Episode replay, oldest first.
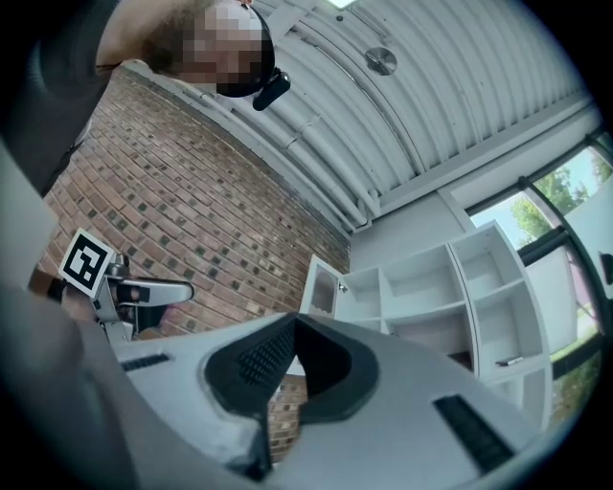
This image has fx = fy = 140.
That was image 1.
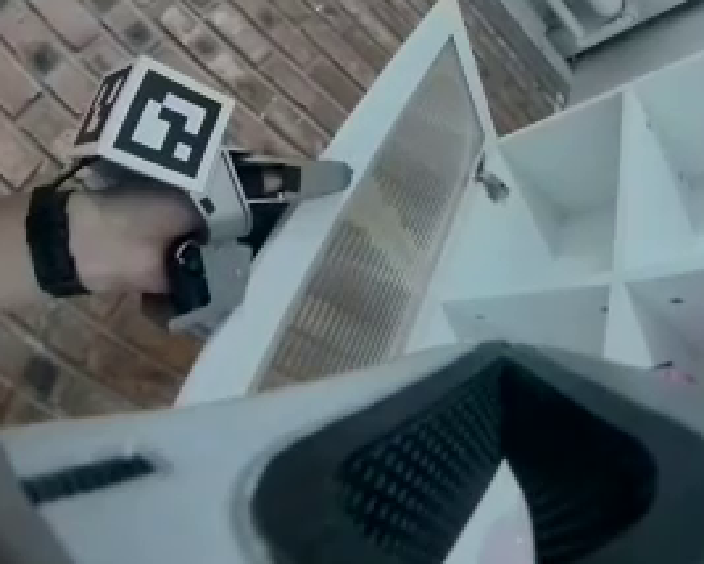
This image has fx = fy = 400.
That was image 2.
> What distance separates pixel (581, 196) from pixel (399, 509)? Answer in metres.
0.727 metres
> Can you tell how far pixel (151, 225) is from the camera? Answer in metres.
0.269 metres
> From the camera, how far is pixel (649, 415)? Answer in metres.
0.065 metres
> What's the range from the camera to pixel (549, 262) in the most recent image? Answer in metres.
0.705 metres
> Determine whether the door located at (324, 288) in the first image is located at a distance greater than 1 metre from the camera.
no
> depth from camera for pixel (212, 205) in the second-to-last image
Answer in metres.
0.672 metres
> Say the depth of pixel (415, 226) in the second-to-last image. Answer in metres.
1.099 metres
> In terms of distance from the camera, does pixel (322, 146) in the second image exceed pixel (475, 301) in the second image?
yes
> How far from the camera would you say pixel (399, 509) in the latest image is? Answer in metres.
0.087 metres
